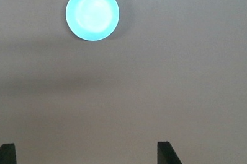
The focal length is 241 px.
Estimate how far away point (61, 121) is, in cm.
64.8
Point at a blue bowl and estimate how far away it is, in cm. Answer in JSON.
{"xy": [92, 13], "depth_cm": 57.8}
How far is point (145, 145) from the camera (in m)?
0.651
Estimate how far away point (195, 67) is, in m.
0.594
